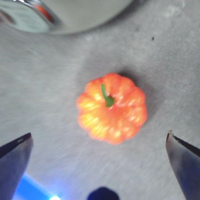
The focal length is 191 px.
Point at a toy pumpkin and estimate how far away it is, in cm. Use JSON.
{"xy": [111, 108], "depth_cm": 21.7}
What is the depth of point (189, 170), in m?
0.086
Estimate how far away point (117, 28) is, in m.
0.265
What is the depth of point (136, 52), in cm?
25.9
